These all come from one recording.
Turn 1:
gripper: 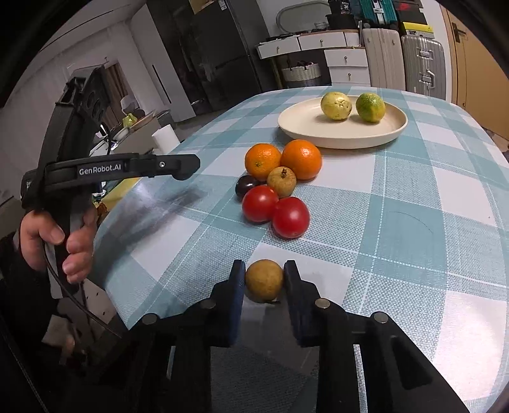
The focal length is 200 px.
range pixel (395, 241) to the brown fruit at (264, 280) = 101 millimetres
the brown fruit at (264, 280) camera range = 112 millimetres
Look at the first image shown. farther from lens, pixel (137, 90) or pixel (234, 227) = Pixel (137, 90)
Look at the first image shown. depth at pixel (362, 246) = 131 millimetres
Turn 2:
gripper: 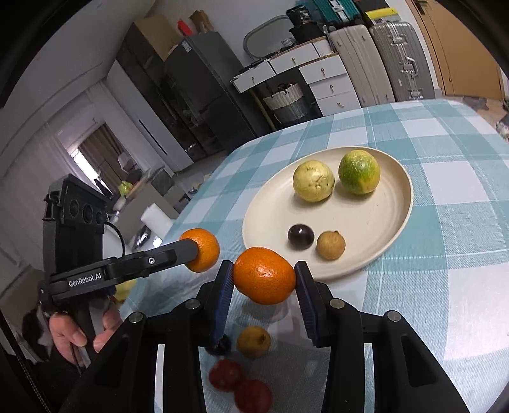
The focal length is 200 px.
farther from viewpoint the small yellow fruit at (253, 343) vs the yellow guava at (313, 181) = The yellow guava
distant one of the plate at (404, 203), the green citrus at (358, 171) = The green citrus
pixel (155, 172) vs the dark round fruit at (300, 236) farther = Pixel (155, 172)
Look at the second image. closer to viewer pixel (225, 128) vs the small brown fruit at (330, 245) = The small brown fruit at (330, 245)
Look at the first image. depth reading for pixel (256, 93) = 1741 millimetres
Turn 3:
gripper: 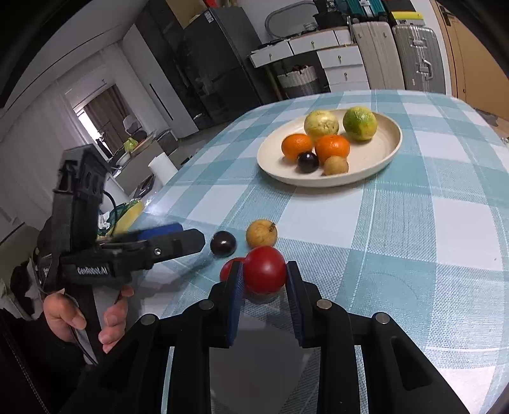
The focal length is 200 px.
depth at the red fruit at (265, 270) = 110 millimetres
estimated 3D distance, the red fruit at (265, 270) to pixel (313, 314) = 44 millimetres
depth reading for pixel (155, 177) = 864 millimetres
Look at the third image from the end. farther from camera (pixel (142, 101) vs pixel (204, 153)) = Pixel (142, 101)
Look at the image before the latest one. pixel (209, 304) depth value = 78 millimetres
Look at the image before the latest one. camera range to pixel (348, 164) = 187 millimetres
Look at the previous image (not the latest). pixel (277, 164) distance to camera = 379 millimetres
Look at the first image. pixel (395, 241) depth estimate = 123 millimetres
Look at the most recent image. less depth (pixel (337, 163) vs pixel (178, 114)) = Pixel (337, 163)
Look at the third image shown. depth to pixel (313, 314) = 72 millimetres
